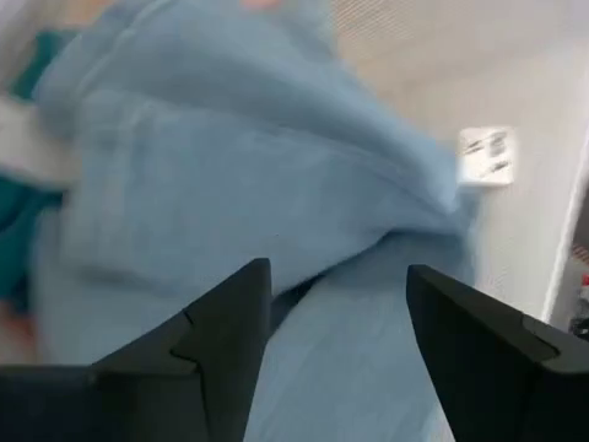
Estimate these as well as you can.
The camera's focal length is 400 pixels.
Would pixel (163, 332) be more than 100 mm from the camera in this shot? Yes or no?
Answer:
no
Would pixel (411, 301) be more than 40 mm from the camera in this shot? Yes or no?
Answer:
yes
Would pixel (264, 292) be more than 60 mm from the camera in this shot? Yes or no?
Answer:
yes
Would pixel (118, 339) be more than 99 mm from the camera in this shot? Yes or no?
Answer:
yes
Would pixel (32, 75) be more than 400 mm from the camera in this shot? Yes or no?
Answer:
no
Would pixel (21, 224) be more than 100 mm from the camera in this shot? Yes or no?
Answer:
yes
